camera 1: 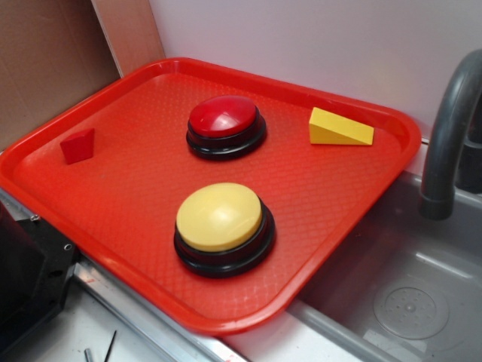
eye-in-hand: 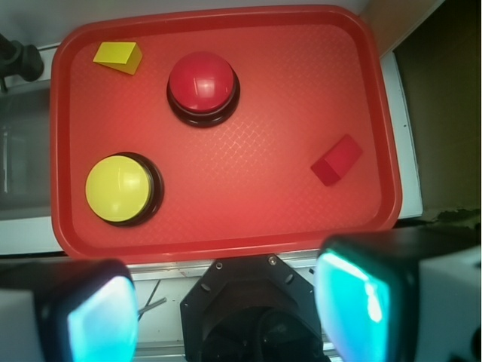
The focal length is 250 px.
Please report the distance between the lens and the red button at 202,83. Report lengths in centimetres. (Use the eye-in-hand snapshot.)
29.8

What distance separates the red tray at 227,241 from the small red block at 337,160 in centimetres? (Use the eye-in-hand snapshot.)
17.4

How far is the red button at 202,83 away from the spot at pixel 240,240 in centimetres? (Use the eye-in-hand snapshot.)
19.9

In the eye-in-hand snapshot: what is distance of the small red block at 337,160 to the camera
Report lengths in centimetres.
31.2

